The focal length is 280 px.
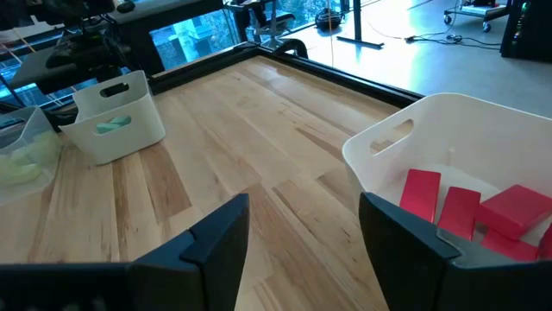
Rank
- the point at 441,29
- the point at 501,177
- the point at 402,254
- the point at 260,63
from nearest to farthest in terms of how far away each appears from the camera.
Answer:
1. the point at 402,254
2. the point at 501,177
3. the point at 260,63
4. the point at 441,29

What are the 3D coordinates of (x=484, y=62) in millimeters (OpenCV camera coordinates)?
(1682, -769, 2299)

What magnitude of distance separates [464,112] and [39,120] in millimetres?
656

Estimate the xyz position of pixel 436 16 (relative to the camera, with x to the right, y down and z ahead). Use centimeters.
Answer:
(191.1, -170.4, 341.2)

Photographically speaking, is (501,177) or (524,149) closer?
(524,149)

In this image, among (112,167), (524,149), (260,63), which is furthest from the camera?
(260,63)

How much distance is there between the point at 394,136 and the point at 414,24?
3.665m

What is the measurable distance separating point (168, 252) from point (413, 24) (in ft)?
13.141

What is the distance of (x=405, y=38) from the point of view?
120.71 inches

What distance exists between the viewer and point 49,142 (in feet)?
1.665

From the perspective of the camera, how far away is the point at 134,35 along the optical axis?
0.930 m

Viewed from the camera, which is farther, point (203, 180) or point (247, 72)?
point (247, 72)

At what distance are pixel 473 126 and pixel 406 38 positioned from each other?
3291 mm

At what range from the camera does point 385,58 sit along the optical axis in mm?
2767

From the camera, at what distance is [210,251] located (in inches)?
2.53

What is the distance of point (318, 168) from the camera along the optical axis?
1.136 ft

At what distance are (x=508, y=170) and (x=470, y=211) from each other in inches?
2.29

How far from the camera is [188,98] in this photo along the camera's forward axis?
62.4 cm

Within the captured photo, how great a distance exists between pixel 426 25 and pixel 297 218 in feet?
12.271

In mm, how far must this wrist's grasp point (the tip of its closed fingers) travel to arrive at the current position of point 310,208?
194

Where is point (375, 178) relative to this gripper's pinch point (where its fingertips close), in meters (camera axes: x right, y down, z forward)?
(0.082, 0.004, 0.166)

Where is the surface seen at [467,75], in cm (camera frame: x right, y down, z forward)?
(146.2, -62.6, 217.6)

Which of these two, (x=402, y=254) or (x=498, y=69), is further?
(x=498, y=69)

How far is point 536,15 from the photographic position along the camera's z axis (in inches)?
80.58

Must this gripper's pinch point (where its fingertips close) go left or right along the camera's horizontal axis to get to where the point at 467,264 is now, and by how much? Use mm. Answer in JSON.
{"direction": "right", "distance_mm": 27}

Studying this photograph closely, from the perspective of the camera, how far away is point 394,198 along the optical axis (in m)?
0.282

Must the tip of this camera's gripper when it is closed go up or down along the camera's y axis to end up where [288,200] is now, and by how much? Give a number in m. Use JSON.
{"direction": "down", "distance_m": 0.032}
